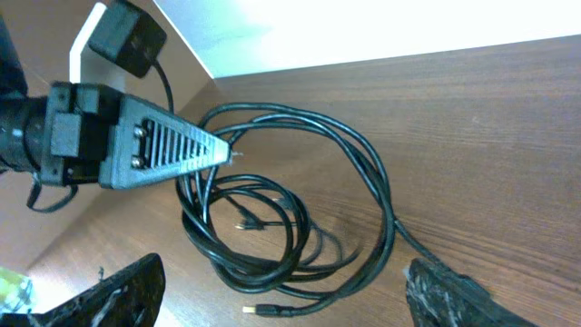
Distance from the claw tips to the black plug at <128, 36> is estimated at 7.8 in.
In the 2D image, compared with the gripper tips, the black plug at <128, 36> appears higher.
